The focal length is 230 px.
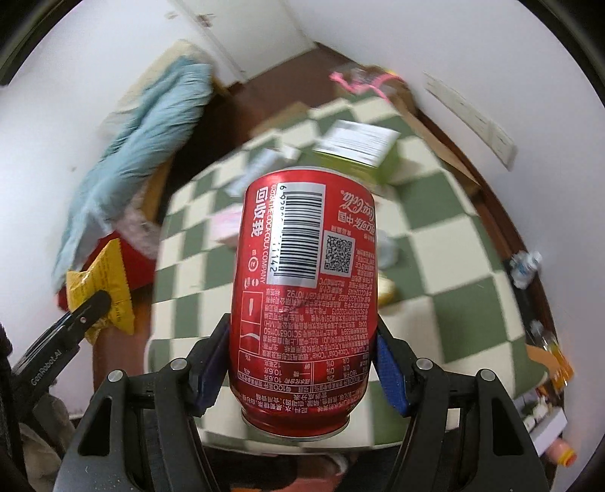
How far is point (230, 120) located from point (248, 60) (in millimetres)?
981

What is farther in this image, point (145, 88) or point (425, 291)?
point (145, 88)

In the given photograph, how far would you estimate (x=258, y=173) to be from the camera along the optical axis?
14.01 inches

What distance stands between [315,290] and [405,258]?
0.194 metres

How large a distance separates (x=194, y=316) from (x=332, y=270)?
335 mm

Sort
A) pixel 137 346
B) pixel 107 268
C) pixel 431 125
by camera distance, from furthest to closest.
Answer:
1. pixel 137 346
2. pixel 431 125
3. pixel 107 268

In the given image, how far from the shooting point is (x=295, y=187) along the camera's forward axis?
8.7cm

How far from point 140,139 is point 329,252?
1.201 meters

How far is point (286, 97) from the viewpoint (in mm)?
1411

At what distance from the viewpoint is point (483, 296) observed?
0.185 m

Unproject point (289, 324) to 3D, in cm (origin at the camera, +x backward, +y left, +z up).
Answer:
(-7.7, 0.4, -2.3)

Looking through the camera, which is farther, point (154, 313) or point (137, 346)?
point (137, 346)

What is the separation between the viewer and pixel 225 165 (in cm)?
47.8

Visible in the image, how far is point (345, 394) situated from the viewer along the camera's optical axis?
0.079 meters

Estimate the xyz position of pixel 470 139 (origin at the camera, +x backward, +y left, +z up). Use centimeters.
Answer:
(-51.4, -52.8, 36.7)

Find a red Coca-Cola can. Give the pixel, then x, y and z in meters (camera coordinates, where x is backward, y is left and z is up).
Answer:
(306, 287), at (-0.080, -0.002, -0.010)

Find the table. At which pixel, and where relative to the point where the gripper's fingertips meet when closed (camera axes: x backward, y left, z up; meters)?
(453, 242), offset (-0.091, -0.169, 0.053)

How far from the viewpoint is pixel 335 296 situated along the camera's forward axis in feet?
0.270

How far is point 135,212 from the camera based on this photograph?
0.727m
